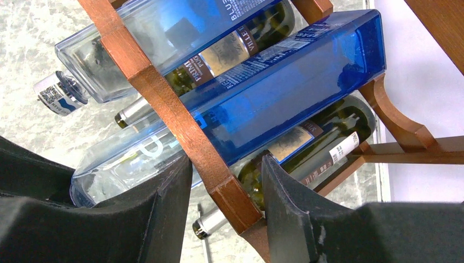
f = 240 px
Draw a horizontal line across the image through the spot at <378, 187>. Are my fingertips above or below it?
In the image, the fingertips are above the spot at <378, 187>.
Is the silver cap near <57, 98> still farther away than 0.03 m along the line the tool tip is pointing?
Yep
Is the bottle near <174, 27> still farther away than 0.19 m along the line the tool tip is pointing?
Nope
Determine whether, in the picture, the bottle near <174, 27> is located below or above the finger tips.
The bottle near <174, 27> appears above the finger tips in the picture.
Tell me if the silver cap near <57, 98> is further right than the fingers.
Nope
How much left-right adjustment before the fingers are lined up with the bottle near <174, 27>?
0.046 m left or so.
